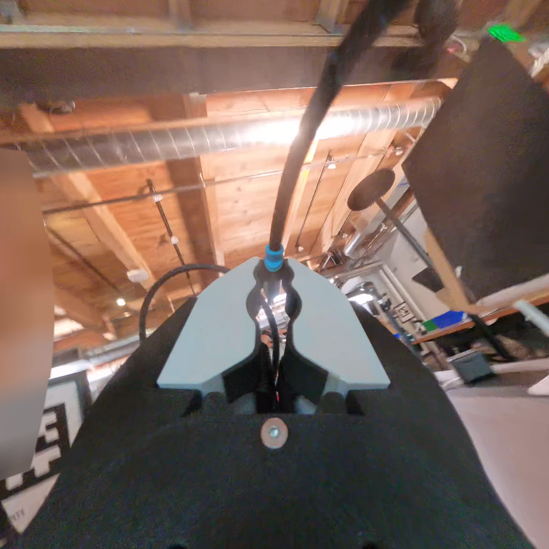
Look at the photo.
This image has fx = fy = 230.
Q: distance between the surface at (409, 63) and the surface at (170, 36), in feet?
5.9 feet

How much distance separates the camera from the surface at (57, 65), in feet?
4.3 feet

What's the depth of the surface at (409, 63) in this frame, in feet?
6.1 feet

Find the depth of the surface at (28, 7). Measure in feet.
4.7 feet

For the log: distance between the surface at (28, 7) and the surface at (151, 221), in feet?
6.6 feet

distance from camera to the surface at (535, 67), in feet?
8.6 feet

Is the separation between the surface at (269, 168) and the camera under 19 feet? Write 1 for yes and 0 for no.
1

